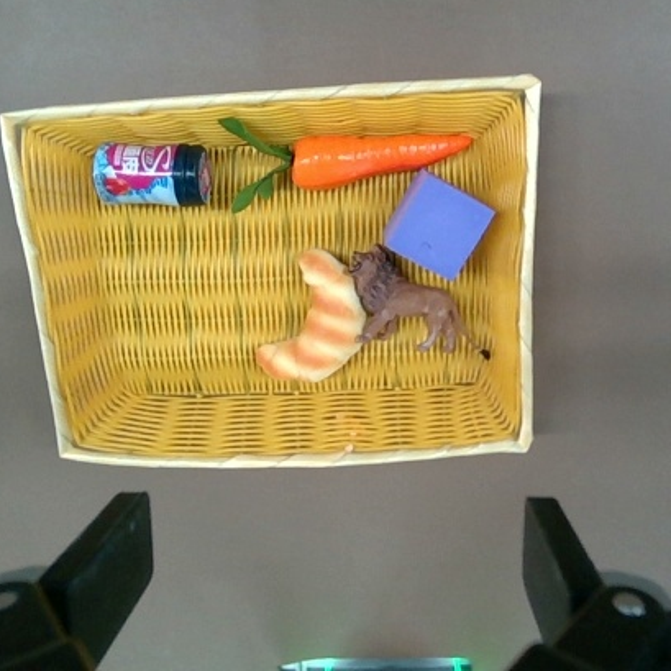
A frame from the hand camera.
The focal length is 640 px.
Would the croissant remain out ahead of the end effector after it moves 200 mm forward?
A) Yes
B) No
A) Yes
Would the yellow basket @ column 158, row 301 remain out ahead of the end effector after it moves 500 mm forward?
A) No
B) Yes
A) No
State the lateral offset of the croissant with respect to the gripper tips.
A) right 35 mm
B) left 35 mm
B) left 35 mm
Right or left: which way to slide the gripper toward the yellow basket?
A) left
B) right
A) left
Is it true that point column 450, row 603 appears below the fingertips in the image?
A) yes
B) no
A) yes
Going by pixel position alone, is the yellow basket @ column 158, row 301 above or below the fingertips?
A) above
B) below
A) above
